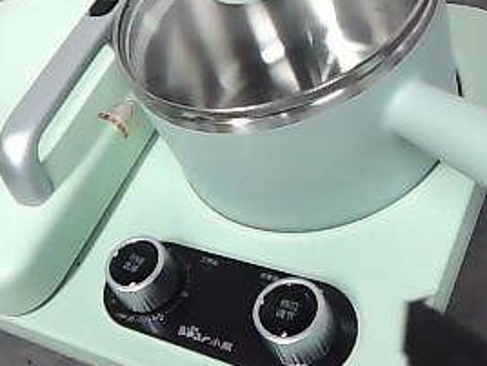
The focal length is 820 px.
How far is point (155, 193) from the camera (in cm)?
45.8
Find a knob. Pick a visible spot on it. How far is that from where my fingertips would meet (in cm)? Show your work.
Where the fingertips would meet: pixel (177, 331), depth ≈ 12.3 cm
Knob: pixel (142, 274), depth ≈ 40.0 cm
Forward = object depth − fingertip depth = 40.0 − 12.3 = 27.7 cm
Right of the fingertips ≈ -1.5 cm
Down from the fingertips ≈ 3.9 cm
Total distance = √(forward² + right² + down²) = √(27.7² + (-1.5)² + 3.9²) = 28.0 cm
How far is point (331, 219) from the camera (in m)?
0.394
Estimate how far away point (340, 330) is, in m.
0.357
